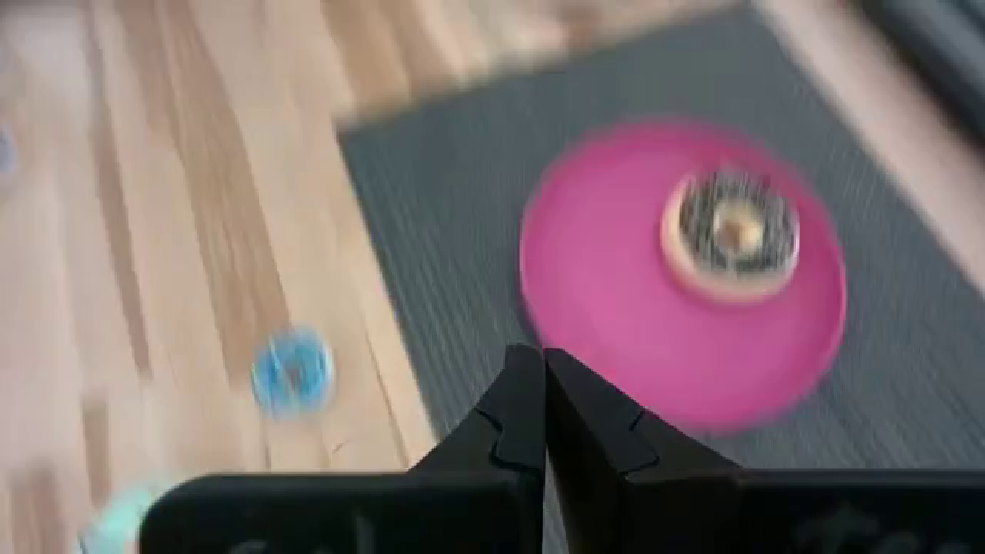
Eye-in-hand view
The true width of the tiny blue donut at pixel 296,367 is 2 inches.
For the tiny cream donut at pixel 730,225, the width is 3 inches.
